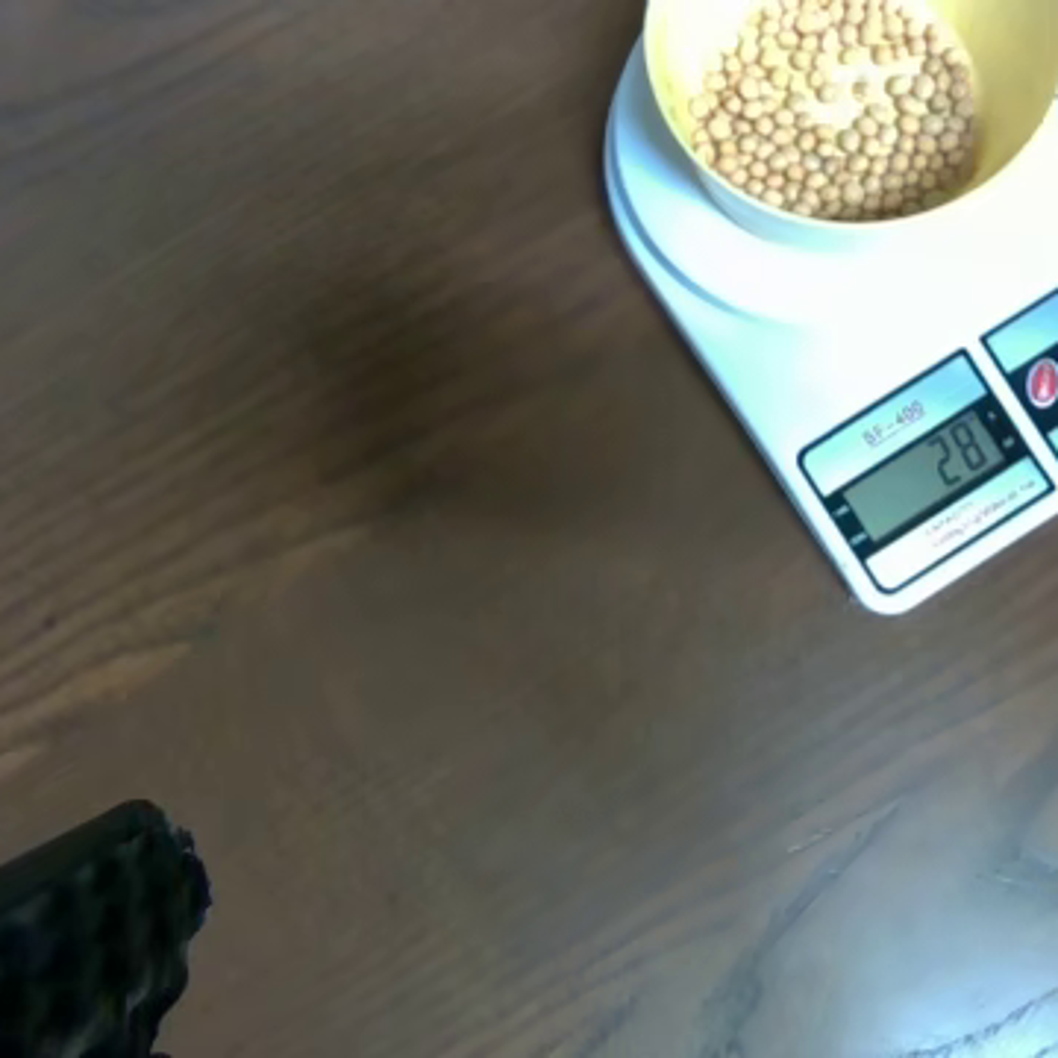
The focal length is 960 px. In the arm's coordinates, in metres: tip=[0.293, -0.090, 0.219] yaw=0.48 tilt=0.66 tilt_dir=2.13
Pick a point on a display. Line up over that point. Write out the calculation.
Display: pixel (941, 465)
Spot straight below the gripper: (687, 770)
Offset right in the image ~ 0.083 m
Offset up in the image ~ 0.098 m
Image right, in the arm's axes = (cos(yaw), sin(yaw)) = (cos(0.48), sin(0.48)) = (0.887, 0.462)
Image up, in the arm's axes = (-sin(yaw), cos(yaw)) = (-0.462, 0.887)
Move = offset right * image right + offset up * image up = 0.083 * (0.887, 0.462) + 0.098 * (-0.462, 0.887) = (0.028, 0.125) m
Target = tip + move = (0.293, -0.090) + (0.028, 0.125) = (0.321, 0.035) m
Length of the move = sqrt(0.028**2 + 0.125**2) = 0.128 m
Lined up before moving (within 0.02 m)? 0.128 >= 0.02, so no
